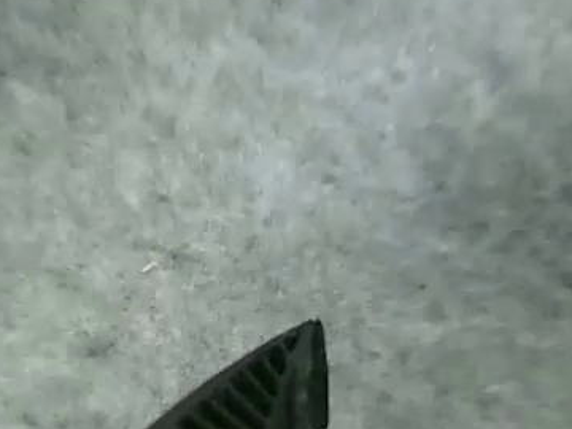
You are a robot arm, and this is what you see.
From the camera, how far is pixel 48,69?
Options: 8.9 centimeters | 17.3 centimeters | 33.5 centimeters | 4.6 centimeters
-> 17.3 centimeters
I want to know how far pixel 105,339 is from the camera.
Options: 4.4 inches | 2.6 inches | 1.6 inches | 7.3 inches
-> 7.3 inches
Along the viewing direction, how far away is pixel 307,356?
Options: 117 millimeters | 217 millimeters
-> 117 millimeters
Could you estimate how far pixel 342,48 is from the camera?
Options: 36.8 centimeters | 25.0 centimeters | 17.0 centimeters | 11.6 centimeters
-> 17.0 centimeters
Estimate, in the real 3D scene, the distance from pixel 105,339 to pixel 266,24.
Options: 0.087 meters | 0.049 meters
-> 0.087 meters
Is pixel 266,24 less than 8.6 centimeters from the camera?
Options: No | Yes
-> No
